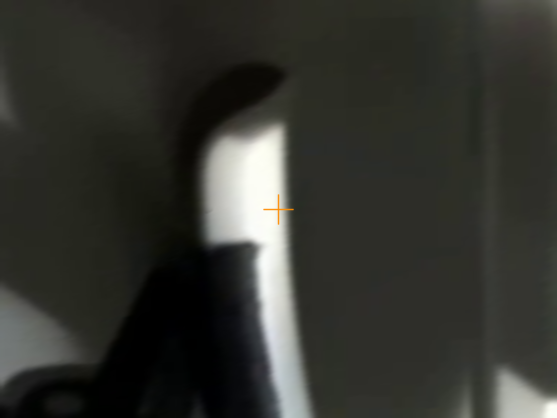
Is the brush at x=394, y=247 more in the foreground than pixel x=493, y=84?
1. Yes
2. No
2.
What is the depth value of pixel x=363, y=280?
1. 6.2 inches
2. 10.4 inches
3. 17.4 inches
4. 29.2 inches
1.
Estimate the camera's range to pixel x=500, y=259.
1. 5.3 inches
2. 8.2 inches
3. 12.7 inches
1.
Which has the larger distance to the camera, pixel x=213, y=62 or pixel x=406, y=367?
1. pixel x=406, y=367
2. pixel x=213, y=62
1.
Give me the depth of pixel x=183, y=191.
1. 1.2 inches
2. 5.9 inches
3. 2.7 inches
2.
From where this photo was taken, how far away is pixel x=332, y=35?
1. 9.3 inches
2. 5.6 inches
2.
